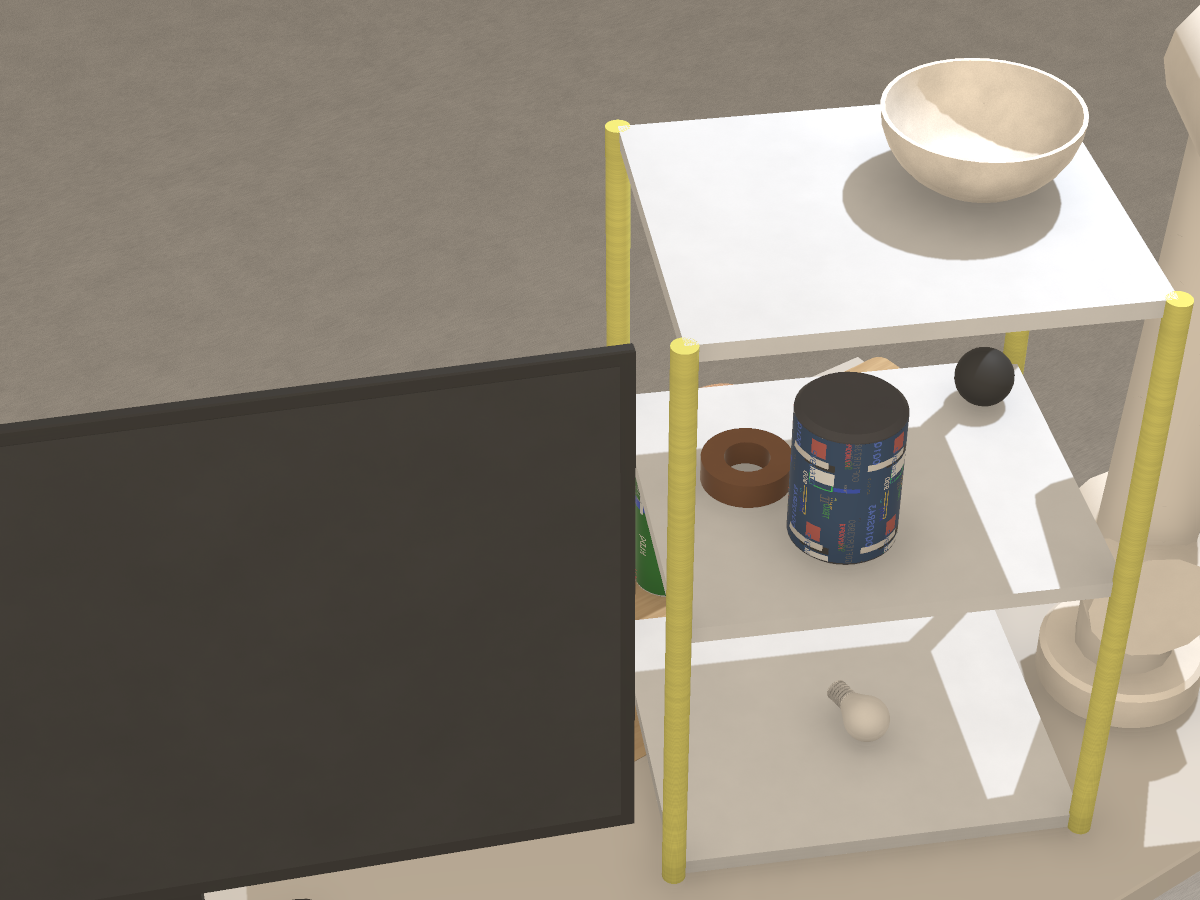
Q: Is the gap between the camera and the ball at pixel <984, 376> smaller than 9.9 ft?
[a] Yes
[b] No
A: [a] Yes
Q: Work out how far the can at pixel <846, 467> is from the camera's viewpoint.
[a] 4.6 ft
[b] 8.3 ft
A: [a] 4.6 ft
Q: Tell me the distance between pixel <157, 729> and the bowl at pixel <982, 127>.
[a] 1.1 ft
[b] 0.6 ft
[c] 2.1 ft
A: [c] 2.1 ft
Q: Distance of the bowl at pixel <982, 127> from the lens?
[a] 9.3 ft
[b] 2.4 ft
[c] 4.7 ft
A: [c] 4.7 ft
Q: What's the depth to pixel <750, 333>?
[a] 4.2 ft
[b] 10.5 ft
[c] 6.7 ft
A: [a] 4.2 ft
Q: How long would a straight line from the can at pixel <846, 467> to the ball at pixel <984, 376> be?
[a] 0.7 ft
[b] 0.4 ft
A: [a] 0.7 ft
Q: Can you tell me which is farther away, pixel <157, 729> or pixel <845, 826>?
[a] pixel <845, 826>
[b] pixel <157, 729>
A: [a] pixel <845, 826>
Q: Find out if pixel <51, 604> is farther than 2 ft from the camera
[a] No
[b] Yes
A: [b] Yes
